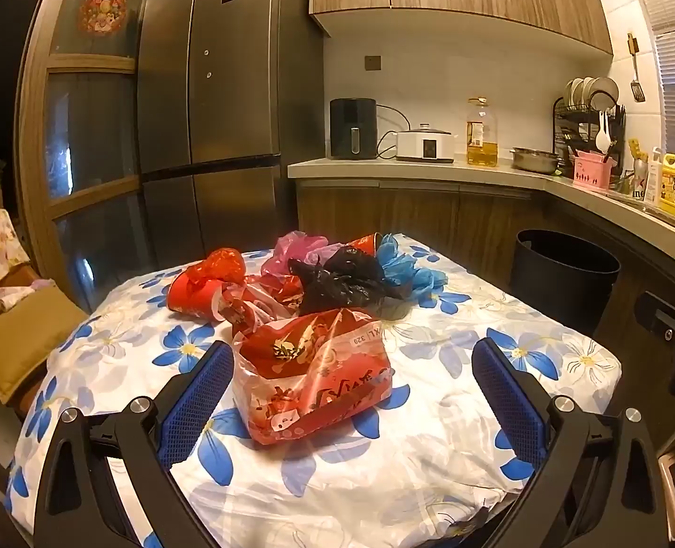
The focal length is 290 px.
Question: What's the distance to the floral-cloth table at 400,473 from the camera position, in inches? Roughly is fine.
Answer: 7 inches

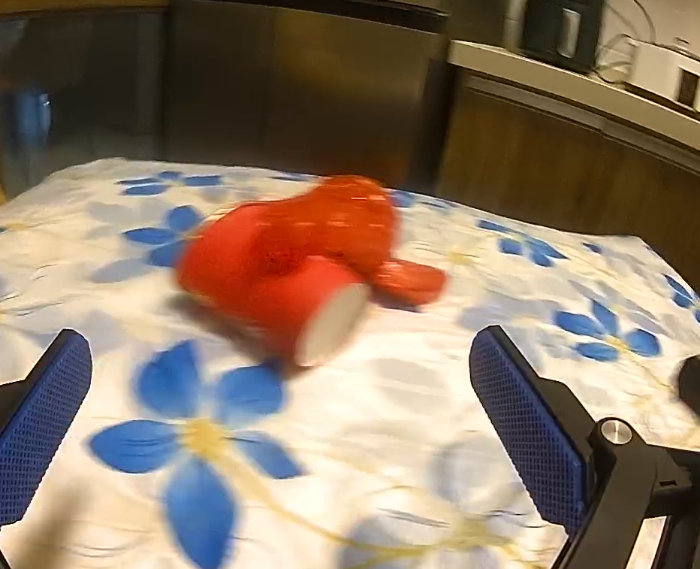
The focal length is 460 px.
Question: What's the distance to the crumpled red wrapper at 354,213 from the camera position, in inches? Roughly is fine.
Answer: 10 inches

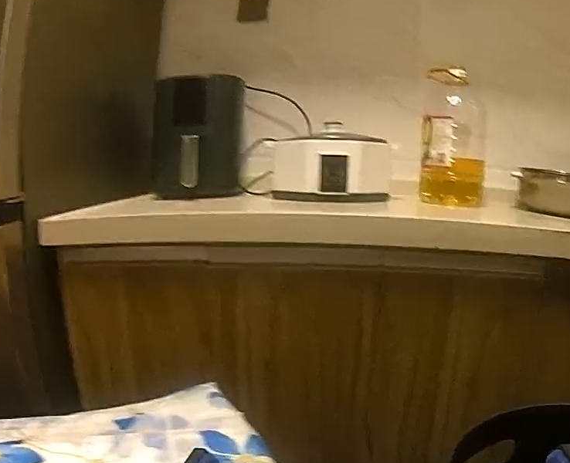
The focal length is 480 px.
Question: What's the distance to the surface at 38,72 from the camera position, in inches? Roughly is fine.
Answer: 31 inches

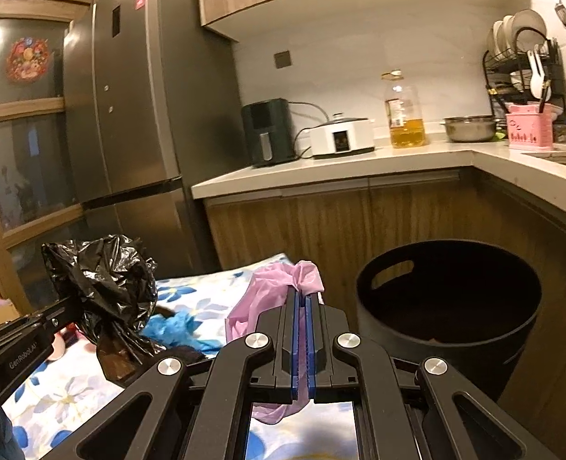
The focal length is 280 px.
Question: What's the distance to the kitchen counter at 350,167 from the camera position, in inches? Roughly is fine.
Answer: 32 inches

